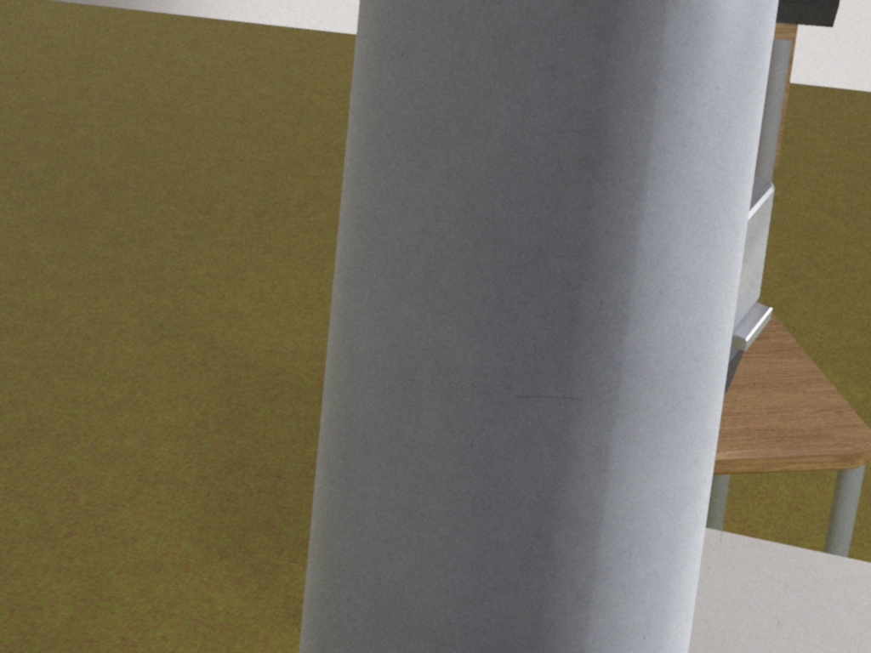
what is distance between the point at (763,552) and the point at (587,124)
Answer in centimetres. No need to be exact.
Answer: 60
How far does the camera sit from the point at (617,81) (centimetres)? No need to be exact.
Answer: 24
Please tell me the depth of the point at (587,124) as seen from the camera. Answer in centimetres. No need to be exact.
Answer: 24
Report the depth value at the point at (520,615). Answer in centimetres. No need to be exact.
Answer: 25
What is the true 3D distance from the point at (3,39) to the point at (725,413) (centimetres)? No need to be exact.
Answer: 415
